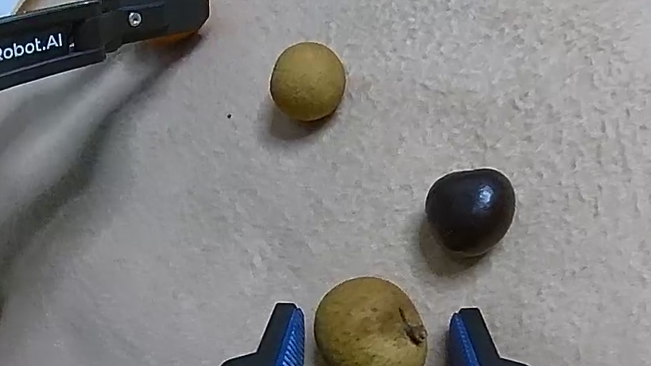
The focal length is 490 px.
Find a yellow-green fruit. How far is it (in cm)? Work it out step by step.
Location: (370, 331)
Edge pixels: (324, 358), (417, 311)
Span in pixels = sqrt((417 - 324)**2 + (358 - 311)**2) = 104 px
Actual span ~ 2.5 cm
Distance from the camera = focal length * actual span / span in pixels = 490 * 2.5 / 104 = 11.8 cm
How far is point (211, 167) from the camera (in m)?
0.169
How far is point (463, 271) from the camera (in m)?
0.131
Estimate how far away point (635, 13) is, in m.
0.139
